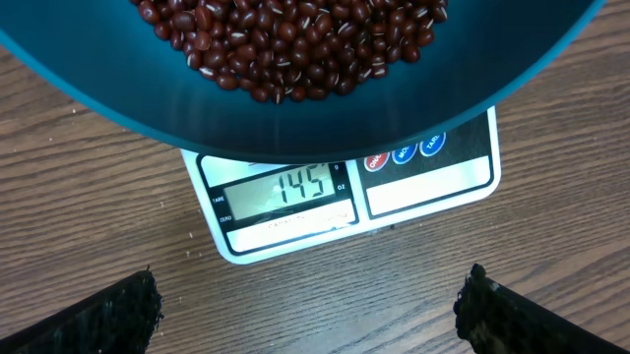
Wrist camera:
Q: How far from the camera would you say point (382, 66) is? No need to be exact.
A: 12cm
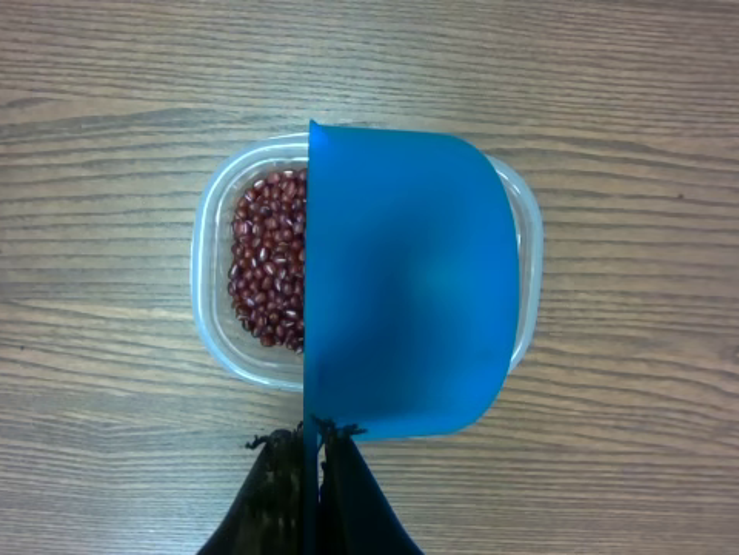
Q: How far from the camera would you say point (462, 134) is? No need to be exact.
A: 30cm
